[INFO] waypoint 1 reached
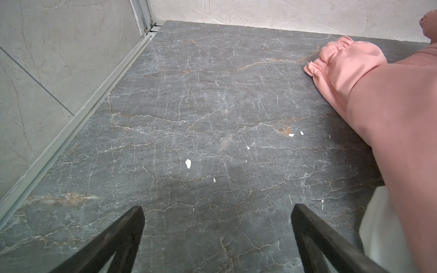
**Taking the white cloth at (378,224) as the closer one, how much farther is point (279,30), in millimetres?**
216 mm.

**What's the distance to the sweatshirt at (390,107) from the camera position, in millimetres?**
128 mm.

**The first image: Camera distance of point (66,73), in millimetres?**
245 mm.

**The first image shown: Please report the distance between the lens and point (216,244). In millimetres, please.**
129 mm.

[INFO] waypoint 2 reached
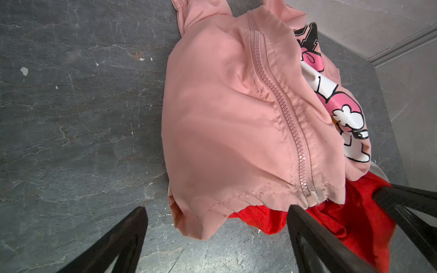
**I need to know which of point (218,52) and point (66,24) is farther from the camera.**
Point (66,24).

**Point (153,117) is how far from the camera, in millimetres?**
225 mm.

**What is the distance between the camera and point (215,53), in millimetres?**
173 mm.

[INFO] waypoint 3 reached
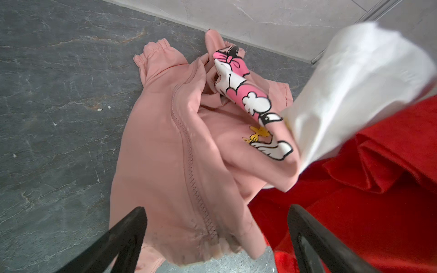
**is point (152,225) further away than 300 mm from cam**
No.

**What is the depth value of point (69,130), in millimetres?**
232 mm.

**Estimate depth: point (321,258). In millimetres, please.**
68 mm.

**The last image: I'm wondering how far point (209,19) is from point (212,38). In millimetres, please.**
163 mm.

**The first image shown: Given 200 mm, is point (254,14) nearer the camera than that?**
No.

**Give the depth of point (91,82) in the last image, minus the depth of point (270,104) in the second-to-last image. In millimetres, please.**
119 mm.

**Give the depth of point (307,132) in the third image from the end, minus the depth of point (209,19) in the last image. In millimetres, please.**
-288 mm.

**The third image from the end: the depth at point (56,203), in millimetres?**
147 mm.

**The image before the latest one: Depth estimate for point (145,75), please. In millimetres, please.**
236 mm.

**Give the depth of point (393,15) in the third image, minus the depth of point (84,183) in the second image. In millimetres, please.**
382 mm.

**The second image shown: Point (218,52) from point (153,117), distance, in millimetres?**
128 mm.

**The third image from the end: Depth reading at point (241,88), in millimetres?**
236 mm.

